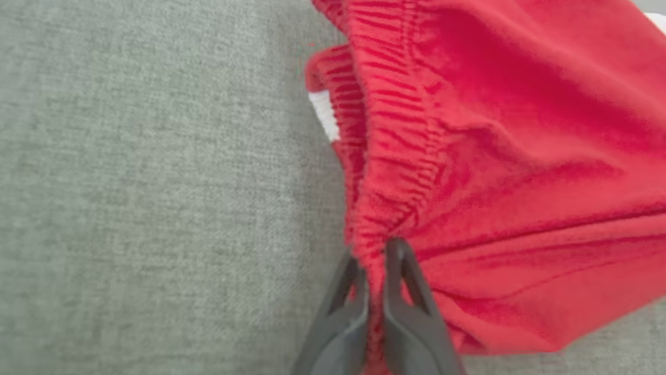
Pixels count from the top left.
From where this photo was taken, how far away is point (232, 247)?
~10.3 centimetres
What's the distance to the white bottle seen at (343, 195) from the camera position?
no white bottle in this image
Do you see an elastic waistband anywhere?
yes
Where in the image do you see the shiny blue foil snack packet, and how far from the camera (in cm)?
not found
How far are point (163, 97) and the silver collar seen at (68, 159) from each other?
not in frame
